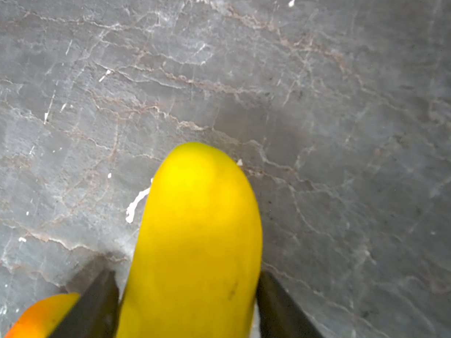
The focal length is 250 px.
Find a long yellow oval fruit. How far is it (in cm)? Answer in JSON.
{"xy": [187, 301], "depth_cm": 8.0}
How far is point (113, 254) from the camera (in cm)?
12.8
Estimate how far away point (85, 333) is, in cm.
6.6
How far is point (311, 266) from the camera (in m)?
0.109
